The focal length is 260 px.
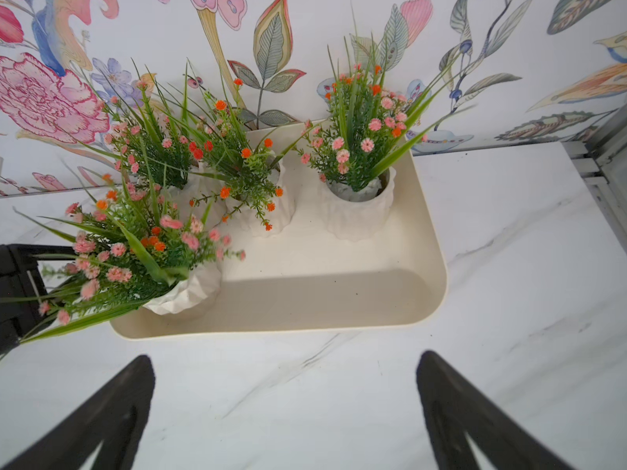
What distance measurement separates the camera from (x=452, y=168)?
400 millimetres

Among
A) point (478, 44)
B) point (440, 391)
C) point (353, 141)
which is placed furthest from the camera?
point (478, 44)

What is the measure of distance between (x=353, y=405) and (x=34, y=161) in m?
0.607

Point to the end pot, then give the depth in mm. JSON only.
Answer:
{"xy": [356, 211], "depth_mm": 302}

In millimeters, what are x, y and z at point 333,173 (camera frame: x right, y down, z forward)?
(19, -61, 282)

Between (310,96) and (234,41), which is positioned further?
(310,96)

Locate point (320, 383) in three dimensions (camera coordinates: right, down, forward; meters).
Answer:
(0.005, 0.152, 0.299)

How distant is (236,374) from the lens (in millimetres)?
306

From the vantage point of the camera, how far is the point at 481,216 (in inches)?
14.50

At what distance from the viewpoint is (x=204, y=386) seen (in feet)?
0.991

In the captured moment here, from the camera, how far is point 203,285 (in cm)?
29.5

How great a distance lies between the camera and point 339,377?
30.1cm

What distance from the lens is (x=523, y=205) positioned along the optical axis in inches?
14.59

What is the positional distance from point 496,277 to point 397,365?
0.496ft

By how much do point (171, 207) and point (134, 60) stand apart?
185 millimetres

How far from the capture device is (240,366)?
0.309 meters

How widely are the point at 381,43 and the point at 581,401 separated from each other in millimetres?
378

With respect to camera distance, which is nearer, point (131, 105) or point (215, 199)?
point (215, 199)

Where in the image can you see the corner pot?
(184, 205)
